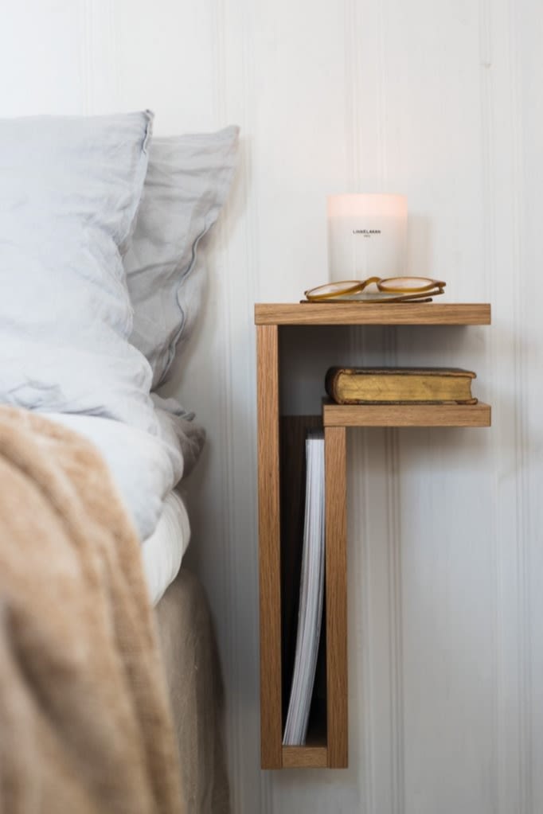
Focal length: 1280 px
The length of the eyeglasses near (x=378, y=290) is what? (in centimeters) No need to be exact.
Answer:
About 13 cm
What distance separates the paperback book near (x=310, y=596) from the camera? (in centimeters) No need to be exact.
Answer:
About 119 cm
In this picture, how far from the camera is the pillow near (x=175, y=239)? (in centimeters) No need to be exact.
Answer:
About 131 cm
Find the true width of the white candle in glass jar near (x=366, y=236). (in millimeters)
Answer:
About 80 mm
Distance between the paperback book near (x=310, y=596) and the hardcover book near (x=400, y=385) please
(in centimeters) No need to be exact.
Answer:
About 21 cm
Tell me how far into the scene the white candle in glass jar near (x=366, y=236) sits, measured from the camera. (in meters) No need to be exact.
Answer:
About 1.27 m
